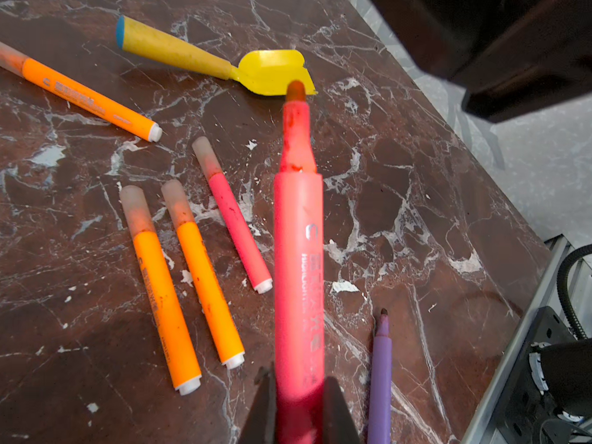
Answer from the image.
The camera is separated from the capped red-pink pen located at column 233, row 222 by 9.1 inches.
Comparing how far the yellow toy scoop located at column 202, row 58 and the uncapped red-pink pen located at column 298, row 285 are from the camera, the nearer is the uncapped red-pink pen.
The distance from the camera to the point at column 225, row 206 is 9.3 inches.
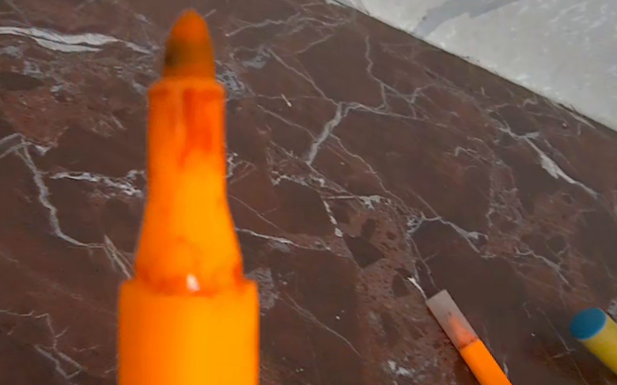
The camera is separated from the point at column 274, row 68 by 17.7 inches.
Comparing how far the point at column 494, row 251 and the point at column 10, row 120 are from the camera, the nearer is the point at column 10, row 120.
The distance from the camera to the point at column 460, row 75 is 23.1 inches.
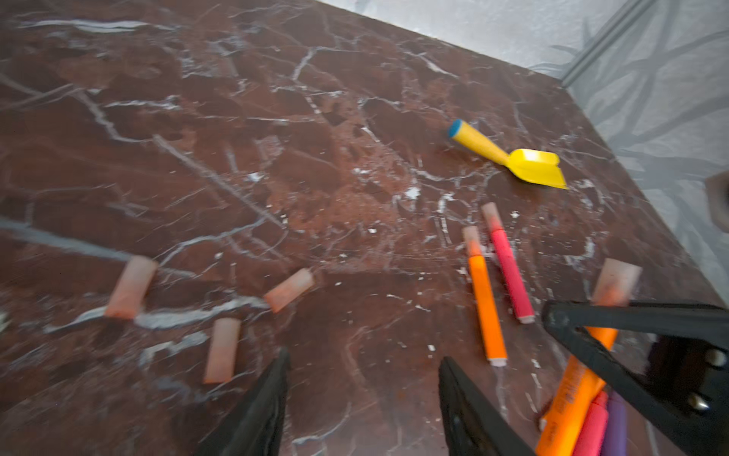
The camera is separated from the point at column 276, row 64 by 13.0 inches.
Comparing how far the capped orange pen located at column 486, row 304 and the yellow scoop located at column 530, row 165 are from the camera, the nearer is the capped orange pen.
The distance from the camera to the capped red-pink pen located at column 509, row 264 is 11.3 inches.
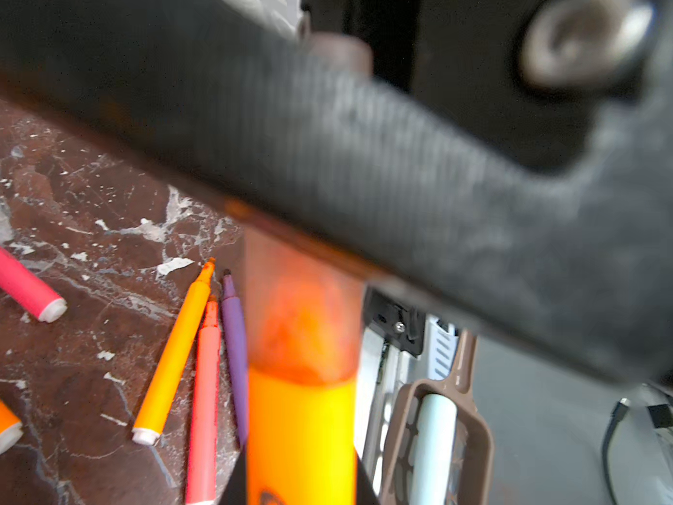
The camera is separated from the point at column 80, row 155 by 9.4 inches.
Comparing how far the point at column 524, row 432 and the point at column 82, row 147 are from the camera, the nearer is the point at column 82, row 147.
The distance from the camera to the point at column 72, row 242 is 8.2 inches.
